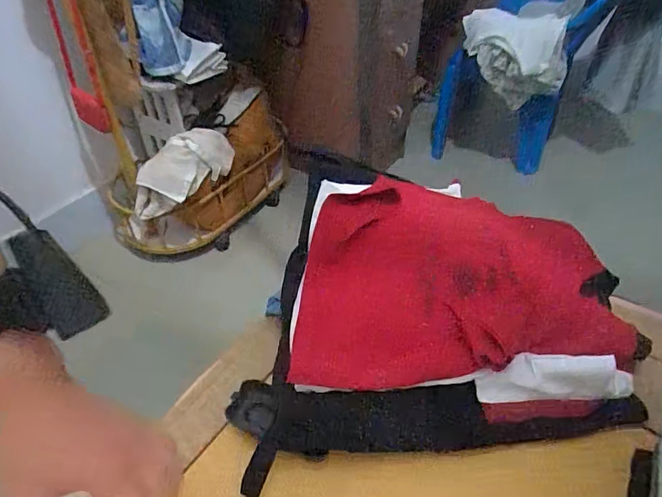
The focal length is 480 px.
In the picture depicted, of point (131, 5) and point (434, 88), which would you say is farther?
point (434, 88)

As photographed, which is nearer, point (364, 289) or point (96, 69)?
point (364, 289)

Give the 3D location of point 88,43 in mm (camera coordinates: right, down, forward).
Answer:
(-526, -446, 1043)

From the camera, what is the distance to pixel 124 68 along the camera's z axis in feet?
3.646

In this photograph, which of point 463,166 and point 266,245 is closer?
point 266,245

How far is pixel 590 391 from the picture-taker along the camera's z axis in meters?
0.461

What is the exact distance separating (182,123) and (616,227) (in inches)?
68.82

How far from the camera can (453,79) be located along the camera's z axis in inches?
60.66

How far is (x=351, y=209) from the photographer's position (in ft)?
1.981

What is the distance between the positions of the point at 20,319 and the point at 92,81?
0.979 meters

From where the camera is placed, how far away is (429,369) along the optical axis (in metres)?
0.475

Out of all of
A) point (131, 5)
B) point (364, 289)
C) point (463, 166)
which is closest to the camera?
point (364, 289)

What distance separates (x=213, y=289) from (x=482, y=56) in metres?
1.080

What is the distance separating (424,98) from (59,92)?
1125 millimetres

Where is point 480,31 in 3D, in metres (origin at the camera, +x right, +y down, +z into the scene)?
(0.441, -0.641, 1.405)

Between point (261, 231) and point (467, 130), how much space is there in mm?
805

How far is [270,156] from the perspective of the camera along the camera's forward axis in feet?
4.793

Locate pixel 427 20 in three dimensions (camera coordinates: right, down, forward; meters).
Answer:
(0.349, -0.825, 1.722)

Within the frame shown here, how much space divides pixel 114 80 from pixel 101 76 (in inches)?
1.11

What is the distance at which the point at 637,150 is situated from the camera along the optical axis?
1.815 metres

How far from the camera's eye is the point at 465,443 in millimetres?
471

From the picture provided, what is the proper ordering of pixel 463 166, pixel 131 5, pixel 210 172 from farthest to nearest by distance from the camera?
pixel 463 166
pixel 210 172
pixel 131 5

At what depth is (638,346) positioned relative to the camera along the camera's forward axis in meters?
0.526
